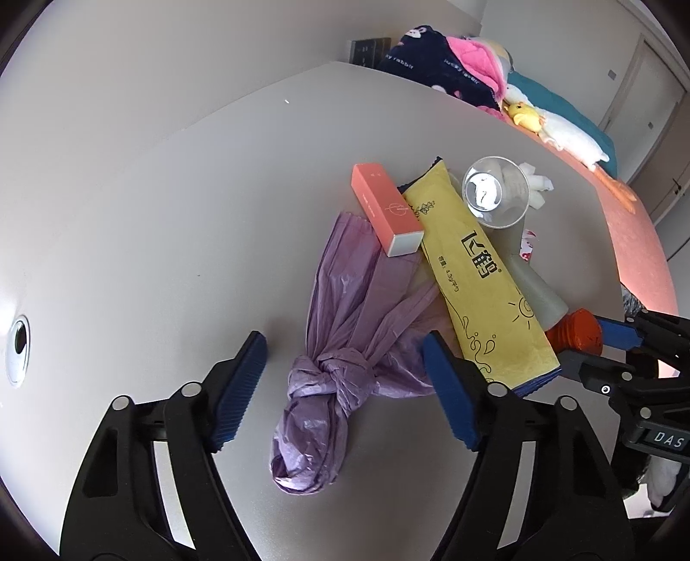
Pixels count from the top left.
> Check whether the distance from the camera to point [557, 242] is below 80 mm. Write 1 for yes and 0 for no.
0
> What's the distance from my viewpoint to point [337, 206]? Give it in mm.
169 mm.
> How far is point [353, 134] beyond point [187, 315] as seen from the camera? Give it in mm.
96 mm.
